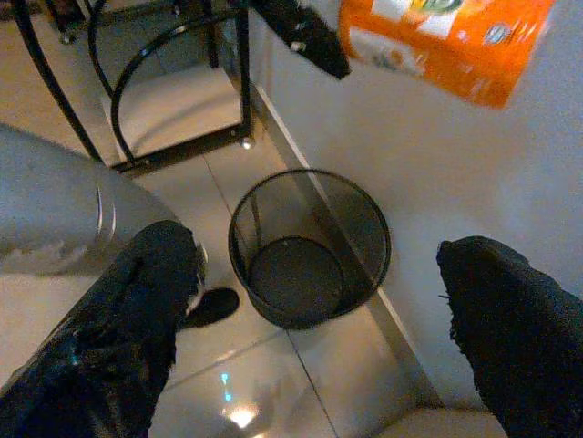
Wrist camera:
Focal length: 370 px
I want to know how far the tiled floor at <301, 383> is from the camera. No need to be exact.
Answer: Approximately 730 mm.
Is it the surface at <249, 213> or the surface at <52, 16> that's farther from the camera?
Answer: The more distant is the surface at <52, 16>.
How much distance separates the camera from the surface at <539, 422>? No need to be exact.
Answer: Estimated at 65 mm.
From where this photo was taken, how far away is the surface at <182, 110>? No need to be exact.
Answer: Somewhere near 945 mm.
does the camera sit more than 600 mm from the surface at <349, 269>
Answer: Yes.
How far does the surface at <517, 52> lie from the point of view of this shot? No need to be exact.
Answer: 171 mm or so.
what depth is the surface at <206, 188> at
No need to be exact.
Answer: 881 mm from the camera.
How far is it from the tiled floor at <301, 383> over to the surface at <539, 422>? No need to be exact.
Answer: Estimated: 725 mm.
